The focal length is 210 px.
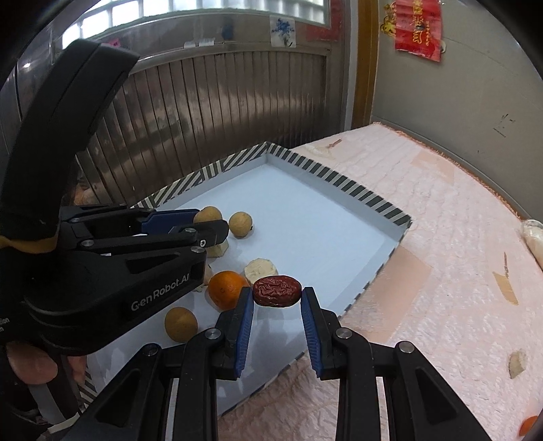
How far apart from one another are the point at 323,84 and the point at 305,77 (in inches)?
3.11

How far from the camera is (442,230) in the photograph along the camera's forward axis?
8.32 inches

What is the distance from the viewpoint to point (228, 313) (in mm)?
94

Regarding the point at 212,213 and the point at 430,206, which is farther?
the point at 430,206

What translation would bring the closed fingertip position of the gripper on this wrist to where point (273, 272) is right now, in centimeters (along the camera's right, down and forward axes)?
(-0.1, -1.2, 3.5)

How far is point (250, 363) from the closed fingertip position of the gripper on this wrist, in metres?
0.055

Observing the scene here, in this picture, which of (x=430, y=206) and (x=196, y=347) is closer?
(x=196, y=347)

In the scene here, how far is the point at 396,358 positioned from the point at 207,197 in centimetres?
25.7

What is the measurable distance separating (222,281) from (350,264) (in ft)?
0.379

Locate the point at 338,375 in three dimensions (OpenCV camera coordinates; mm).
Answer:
(25, 51, 64)

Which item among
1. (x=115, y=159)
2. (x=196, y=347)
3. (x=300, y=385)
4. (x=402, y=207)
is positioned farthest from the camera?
(x=115, y=159)

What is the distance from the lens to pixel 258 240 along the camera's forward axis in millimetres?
208

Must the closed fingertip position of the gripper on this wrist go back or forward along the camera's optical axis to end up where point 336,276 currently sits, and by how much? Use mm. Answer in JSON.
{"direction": "forward", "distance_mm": 49}

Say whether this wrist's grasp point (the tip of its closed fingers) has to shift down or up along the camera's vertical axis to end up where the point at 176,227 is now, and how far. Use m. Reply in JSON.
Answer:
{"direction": "up", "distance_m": 0.045}

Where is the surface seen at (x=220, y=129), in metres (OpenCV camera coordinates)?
(-0.108, -0.233, 0.381)

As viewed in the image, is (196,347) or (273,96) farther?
(273,96)

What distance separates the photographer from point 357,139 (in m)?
0.392

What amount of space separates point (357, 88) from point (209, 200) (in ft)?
2.055

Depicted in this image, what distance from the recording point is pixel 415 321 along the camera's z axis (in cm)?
14.2

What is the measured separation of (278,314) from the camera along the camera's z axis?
6.20 inches

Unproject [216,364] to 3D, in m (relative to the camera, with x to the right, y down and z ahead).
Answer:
(-0.021, 0.045, 0.065)

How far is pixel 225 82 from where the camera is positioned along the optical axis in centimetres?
31.6

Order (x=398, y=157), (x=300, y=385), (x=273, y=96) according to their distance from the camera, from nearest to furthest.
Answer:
(x=300, y=385) < (x=398, y=157) < (x=273, y=96)

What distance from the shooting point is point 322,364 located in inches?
2.56

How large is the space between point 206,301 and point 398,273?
0.181 m

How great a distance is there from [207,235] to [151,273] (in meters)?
0.068

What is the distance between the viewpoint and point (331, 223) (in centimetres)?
22.0
